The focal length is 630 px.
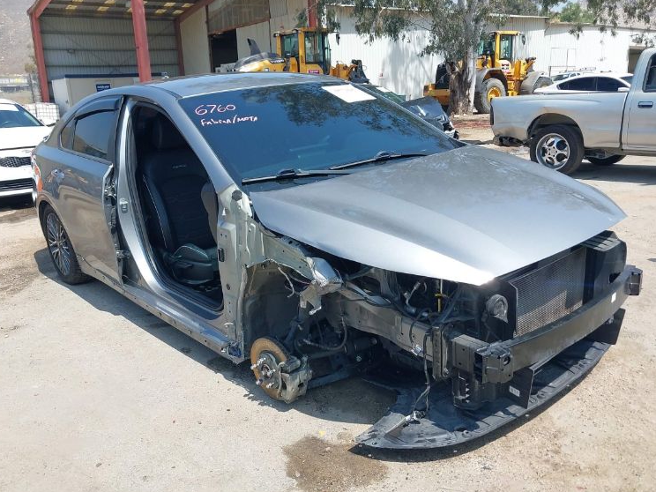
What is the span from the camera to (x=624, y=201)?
7.87 meters

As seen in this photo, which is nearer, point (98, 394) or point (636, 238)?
point (98, 394)

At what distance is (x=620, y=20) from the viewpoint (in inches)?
2433

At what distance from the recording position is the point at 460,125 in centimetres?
1969

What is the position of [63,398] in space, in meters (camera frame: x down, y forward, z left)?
(0.94, 3.83, 1.62)

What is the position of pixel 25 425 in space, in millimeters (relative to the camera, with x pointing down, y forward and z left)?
(1022, 3560, 1725)

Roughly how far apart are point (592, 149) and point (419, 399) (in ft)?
25.8

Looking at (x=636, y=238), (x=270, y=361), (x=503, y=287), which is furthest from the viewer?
(x=636, y=238)

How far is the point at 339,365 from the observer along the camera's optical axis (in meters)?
3.57

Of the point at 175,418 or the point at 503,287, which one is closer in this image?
the point at 503,287

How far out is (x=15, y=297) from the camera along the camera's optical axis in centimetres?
569

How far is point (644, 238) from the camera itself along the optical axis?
6272 millimetres

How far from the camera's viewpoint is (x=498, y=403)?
311 cm

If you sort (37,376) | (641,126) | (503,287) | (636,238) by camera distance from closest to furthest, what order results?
(503,287)
(37,376)
(636,238)
(641,126)

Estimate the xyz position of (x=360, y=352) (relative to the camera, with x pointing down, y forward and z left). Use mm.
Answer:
(593, 3521, -179)

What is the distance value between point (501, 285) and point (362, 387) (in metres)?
1.26

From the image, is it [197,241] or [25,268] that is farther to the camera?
[25,268]

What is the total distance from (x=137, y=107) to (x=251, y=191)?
162cm

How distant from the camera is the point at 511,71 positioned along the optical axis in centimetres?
2416

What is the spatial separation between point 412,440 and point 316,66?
20.4 m

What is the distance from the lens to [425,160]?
12.7 feet

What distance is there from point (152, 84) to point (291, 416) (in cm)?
254

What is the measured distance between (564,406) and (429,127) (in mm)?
2138
